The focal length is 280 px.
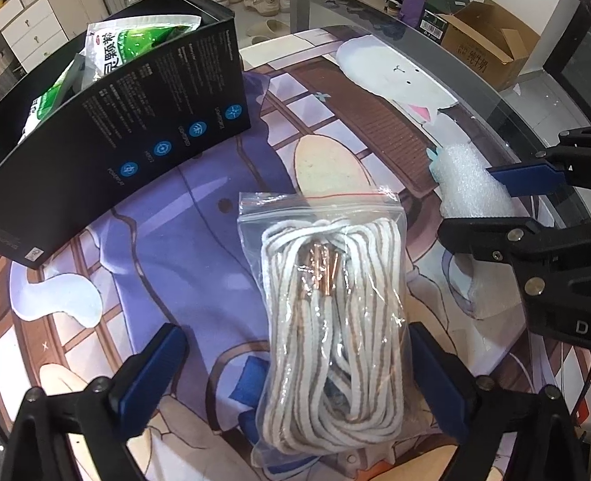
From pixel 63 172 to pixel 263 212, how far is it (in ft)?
0.342

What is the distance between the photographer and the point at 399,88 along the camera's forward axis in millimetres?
175

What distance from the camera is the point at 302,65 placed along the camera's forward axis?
0.181 m

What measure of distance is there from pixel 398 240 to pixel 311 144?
78 mm

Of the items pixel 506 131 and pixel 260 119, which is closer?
pixel 260 119

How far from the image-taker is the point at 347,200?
13.0 centimetres

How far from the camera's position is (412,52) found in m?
0.237

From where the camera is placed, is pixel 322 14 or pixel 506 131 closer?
pixel 506 131

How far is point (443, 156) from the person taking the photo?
13.1 cm

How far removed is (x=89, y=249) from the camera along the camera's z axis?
0.416 feet

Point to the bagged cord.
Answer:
(331, 322)

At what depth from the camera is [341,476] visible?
0.296ft

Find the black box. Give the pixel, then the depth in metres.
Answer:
[126,130], 0.104 metres

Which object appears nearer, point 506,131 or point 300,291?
point 300,291

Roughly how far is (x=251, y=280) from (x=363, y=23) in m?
0.345

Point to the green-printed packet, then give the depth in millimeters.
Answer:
(135,45), 95 millimeters

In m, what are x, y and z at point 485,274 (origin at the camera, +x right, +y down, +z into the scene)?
(0.092, 0.016, 0.108)

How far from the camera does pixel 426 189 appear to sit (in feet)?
0.469

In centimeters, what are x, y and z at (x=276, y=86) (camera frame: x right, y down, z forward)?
(-1.3, -10.8, 17.1)

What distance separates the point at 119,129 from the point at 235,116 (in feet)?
0.211
